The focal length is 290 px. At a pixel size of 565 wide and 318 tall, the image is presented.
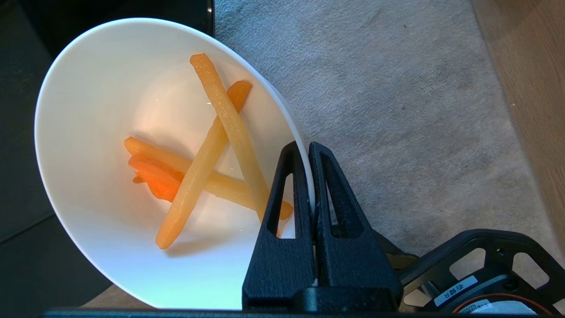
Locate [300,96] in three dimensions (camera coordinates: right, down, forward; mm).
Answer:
(42, -167, 742)

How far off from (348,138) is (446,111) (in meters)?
0.253

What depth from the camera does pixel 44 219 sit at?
1.253 ft

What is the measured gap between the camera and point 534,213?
0.755 meters

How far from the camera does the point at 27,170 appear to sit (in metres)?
0.369

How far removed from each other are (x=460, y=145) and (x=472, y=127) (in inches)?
2.05

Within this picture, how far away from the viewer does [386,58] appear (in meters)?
0.706

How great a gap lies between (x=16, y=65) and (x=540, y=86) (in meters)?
1.016

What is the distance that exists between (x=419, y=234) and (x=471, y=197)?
0.169 metres

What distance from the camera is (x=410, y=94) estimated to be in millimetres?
720

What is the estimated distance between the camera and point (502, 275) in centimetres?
24.2

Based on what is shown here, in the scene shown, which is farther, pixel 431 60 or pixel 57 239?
pixel 431 60

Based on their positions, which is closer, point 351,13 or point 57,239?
point 57,239

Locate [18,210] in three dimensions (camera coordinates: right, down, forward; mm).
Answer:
(-363, 68, 383)

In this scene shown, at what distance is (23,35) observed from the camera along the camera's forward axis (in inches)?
12.93

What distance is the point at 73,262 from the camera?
39.6cm

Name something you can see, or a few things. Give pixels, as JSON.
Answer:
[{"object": "orange slice", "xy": [152, 180]}]
